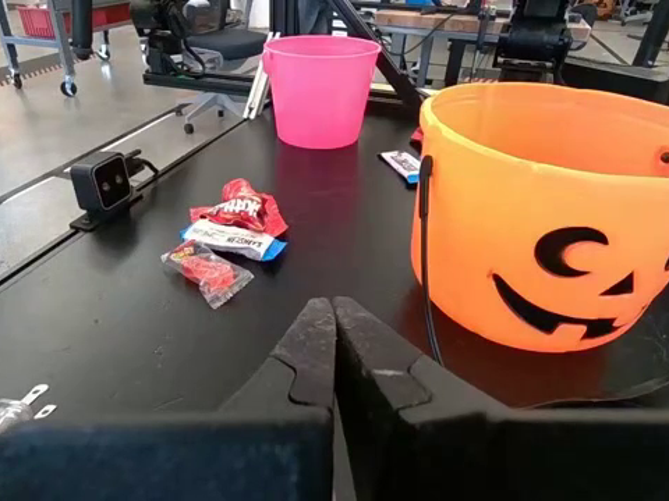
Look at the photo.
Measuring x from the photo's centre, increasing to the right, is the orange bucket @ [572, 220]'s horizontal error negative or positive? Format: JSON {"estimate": "positive"}
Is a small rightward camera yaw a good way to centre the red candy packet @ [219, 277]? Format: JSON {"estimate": "no"}
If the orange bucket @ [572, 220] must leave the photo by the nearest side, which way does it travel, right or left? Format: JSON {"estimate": "right"}
